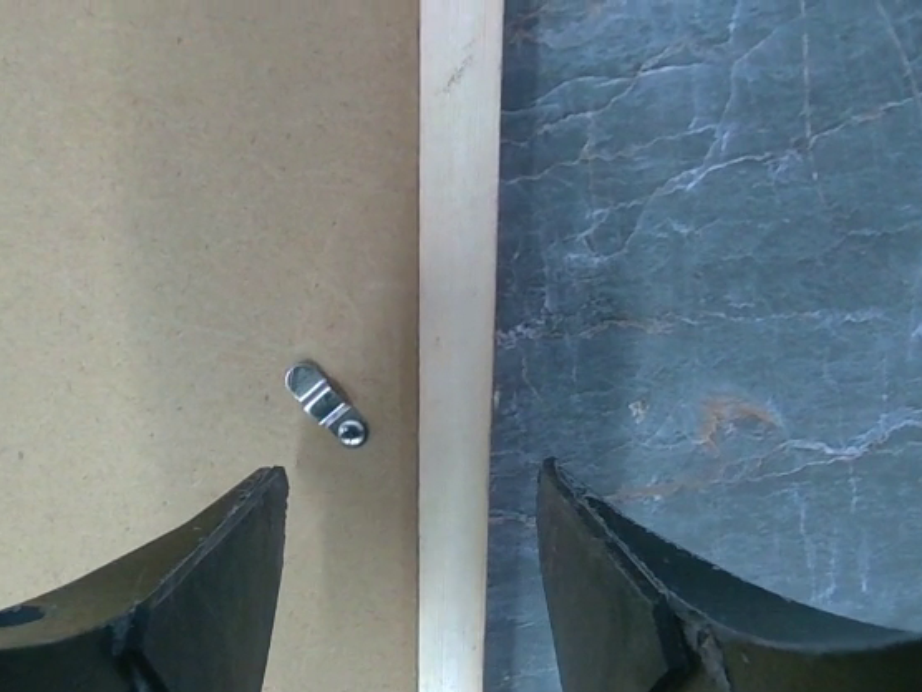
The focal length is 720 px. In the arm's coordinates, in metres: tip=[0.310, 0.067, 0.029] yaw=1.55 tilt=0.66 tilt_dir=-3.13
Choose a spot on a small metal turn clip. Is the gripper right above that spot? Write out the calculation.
Small metal turn clip: pixel (320, 397)
Where the gripper would land: (413, 450)
Error right in the picture ≈ -0.021 m
Error up in the picture ≈ 0.014 m
Picture right, in the arm's axes = (cos(yaw), sin(yaw)) = (cos(1.55), sin(1.55)) = (0.021, 1.000)
Picture up, in the arm's axes = (-sin(yaw), cos(yaw)) = (-1.000, 0.021)
Move = error right × picture right + error up × picture up = -0.021 × (0.021, 1.000) + 0.014 × (-1.000, 0.021) = (-0.014, -0.021) m
Target = tip + move = (0.310, 0.067) + (-0.014, -0.021) = (0.296, 0.046) m
Length of the move = √((-0.014)² + (-0.021)²) = 0.025 m
Lined up (within 0.02 m)? 0.025 ≥ 0.02, so no
